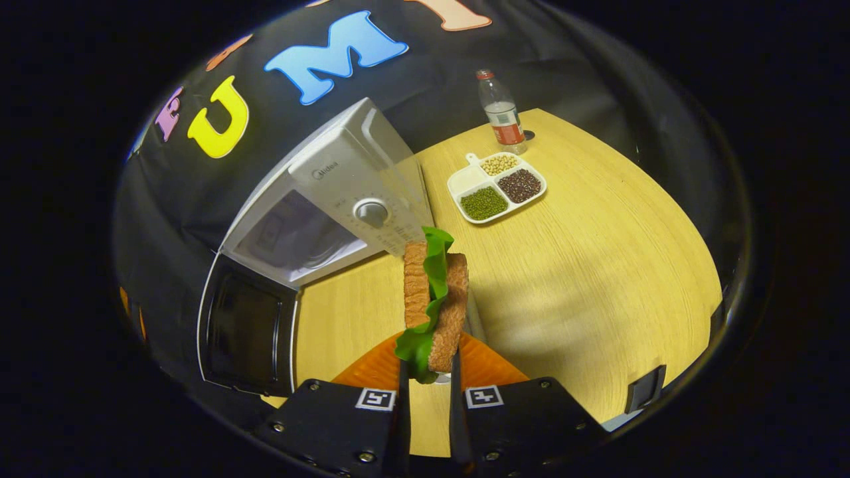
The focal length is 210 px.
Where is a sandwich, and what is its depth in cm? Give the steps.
Position in the image: (435, 267)
Edges: (404, 303), (466, 309)
Apparent span = √((466 − 404)² + (309 − 303)²) = 62 px
Actual span ≈ 3.6 cm
Depth = focal length × actual span / apparent span = 210 × 3.6 / 62 = 12.2 cm
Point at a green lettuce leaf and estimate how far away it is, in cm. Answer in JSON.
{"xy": [414, 342], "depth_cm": 10.7}
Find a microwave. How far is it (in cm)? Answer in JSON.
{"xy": [335, 208], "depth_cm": 24.9}
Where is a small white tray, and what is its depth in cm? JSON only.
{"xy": [470, 178], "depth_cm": 37.7}
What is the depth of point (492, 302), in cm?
25.9
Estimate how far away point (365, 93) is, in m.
0.42
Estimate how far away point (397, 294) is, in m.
0.34
